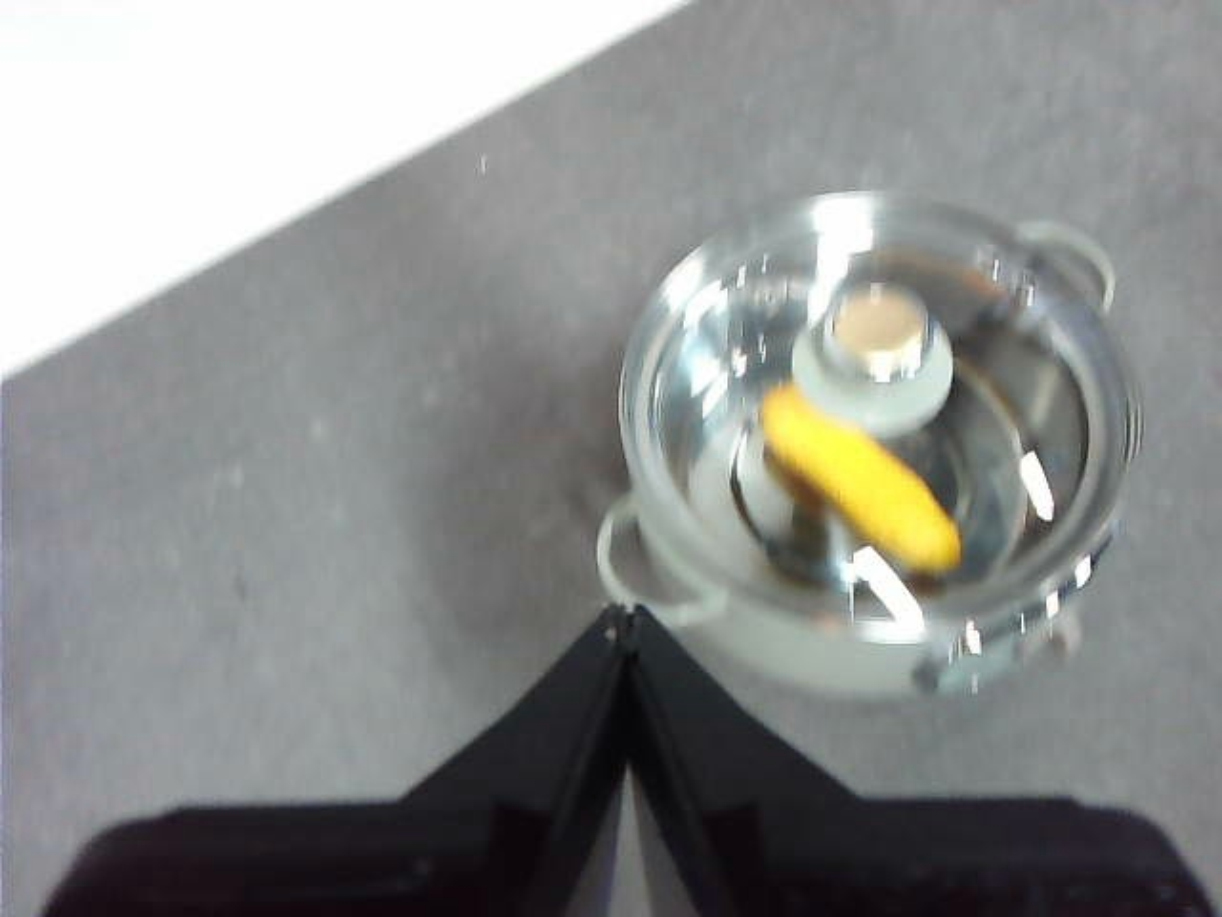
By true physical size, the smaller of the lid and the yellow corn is the yellow corn.
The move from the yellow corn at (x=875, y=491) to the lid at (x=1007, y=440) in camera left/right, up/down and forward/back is 9.0 centimeters right, 2.7 centimeters up and 5.6 centimeters forward.
